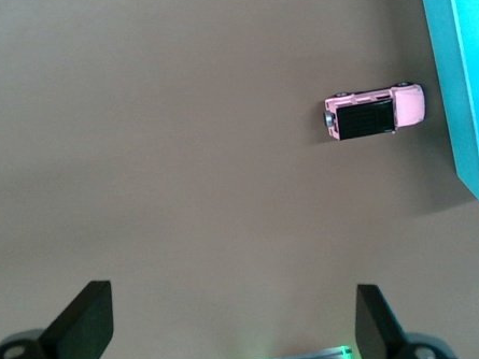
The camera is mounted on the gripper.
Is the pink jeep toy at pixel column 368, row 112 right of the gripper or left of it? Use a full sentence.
The pink jeep toy at pixel column 368, row 112 is positioned to the gripper's right.

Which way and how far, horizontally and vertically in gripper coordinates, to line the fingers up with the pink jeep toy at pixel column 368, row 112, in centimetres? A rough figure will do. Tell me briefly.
Shift 14 cm right and 5 cm up.

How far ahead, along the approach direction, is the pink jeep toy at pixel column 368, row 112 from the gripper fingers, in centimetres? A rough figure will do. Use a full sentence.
The remaining forward travel before the fingers are even with the pink jeep toy at pixel column 368, row 112 is 36 cm.

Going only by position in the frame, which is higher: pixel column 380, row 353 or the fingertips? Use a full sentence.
In the frame, the fingertips appear higher than pixel column 380, row 353.

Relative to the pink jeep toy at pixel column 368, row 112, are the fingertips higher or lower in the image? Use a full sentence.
The fingertips are lower in the image.

